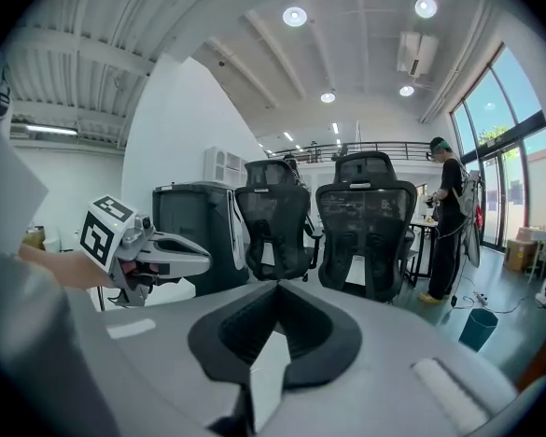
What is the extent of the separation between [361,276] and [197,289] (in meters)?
1.076

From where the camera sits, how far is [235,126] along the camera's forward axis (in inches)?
107.54

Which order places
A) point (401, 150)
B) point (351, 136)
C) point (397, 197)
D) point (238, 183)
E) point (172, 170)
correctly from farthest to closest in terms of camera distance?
point (351, 136), point (401, 150), point (238, 183), point (172, 170), point (397, 197)

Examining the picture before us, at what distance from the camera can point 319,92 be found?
4076 mm

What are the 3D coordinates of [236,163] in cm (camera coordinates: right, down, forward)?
(-72.4, -106.9, 261.1)

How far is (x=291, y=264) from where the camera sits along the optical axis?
94.4cm

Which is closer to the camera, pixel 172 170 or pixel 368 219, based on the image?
pixel 368 219

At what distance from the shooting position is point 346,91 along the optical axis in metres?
3.739

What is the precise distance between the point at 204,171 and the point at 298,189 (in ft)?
6.968

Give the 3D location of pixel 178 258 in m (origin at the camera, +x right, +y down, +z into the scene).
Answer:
(-0.130, 0.056, 0.172)

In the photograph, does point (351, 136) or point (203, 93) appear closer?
point (203, 93)

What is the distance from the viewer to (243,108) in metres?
4.852

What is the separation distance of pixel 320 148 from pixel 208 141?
460.4 centimetres

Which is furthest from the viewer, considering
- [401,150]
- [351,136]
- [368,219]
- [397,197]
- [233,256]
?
[351,136]

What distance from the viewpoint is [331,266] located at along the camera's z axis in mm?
805

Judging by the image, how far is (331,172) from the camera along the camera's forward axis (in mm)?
4922

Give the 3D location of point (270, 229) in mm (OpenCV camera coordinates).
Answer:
(-19, 73, 945)

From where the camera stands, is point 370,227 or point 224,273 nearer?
point 370,227

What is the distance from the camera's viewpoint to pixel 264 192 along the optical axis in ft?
2.617

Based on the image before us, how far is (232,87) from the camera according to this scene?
389.4 centimetres

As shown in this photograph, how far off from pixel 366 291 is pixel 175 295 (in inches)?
35.10

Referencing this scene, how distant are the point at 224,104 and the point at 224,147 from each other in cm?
100.9

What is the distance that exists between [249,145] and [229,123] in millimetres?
745
